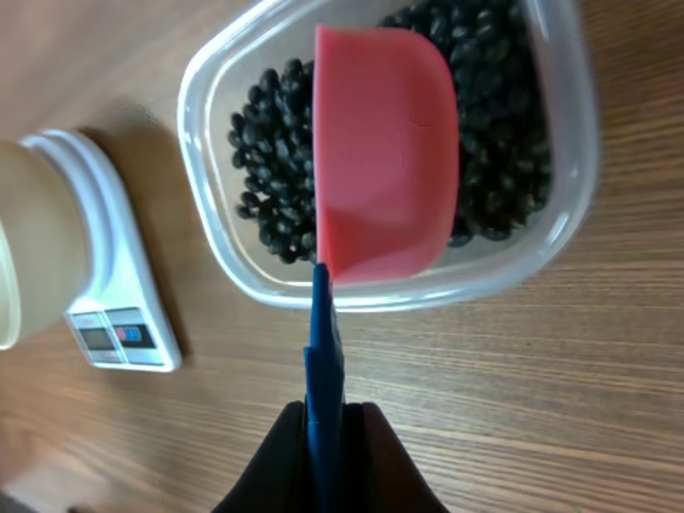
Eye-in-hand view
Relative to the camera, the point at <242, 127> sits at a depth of 21.1 cm.
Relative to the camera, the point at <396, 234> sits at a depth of 13.2 cm.
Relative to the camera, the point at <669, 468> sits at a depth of 19.8 cm.
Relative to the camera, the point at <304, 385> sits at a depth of 31.7 cm.
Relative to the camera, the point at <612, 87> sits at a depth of 17.3 cm.
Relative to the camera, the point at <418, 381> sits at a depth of 26.1 cm.
